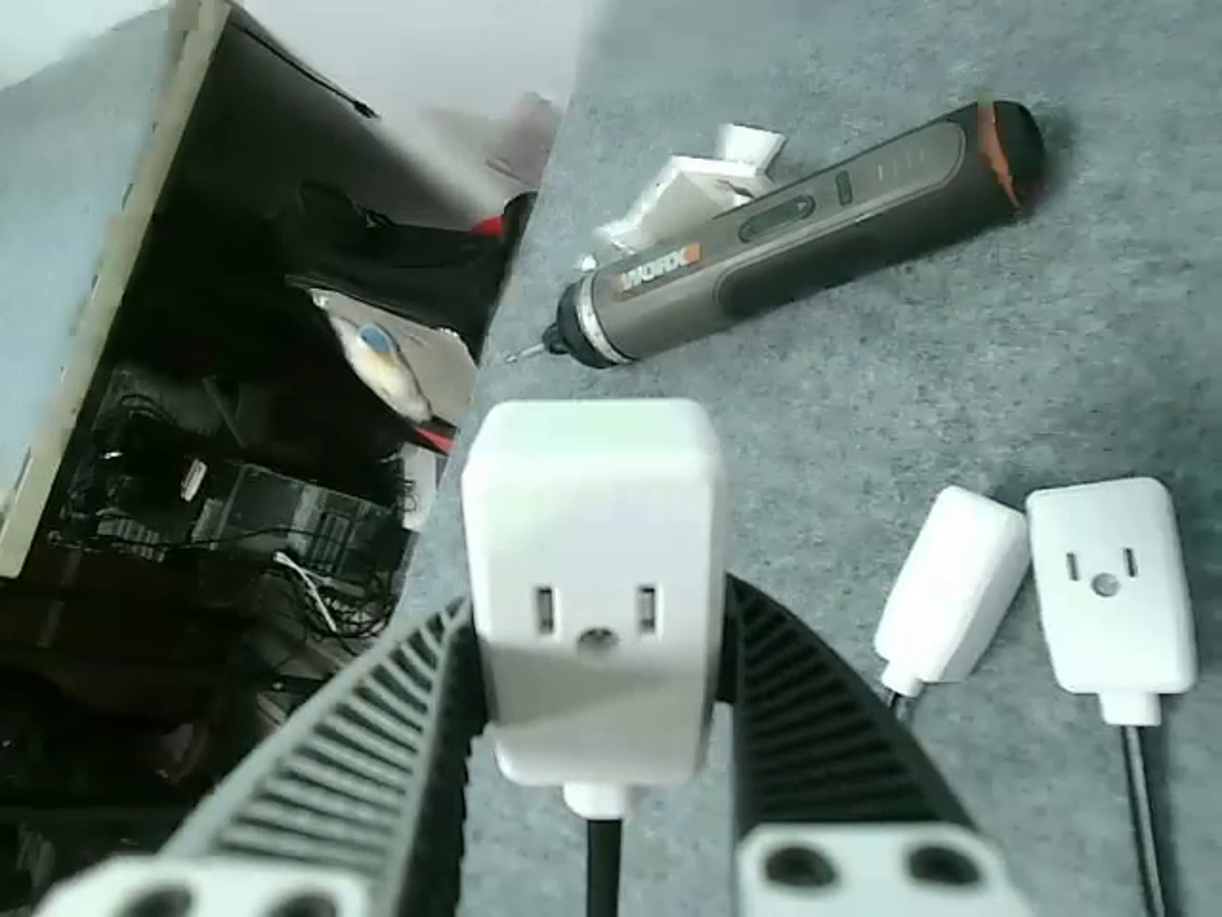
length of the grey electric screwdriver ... 18 cm
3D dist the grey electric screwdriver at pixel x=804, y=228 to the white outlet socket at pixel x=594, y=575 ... 20 cm
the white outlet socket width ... 3 cm
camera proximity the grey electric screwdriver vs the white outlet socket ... the white outlet socket
